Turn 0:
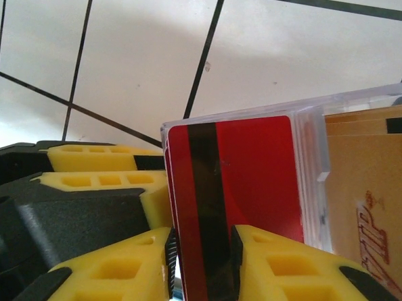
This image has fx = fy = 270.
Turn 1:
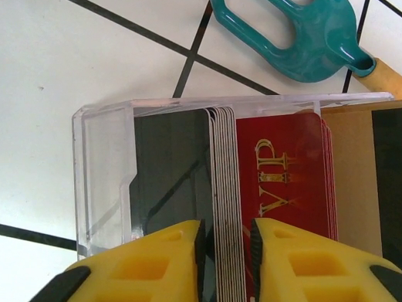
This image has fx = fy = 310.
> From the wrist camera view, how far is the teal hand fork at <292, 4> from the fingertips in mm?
135 millimetres
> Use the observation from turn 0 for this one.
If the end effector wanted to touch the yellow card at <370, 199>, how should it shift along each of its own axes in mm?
51 millimetres right, 20 millimetres up, 3 millimetres back
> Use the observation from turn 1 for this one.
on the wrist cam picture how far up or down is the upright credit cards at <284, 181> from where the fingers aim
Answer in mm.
13 millimetres up
